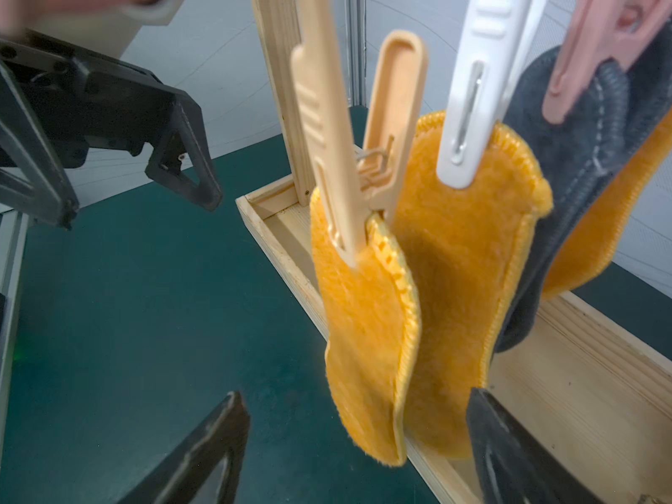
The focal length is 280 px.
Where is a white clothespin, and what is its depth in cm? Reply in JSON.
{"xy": [499, 28], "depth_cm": 7.0}
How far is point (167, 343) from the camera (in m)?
0.35
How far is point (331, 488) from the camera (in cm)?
26.1
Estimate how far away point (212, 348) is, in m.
0.35
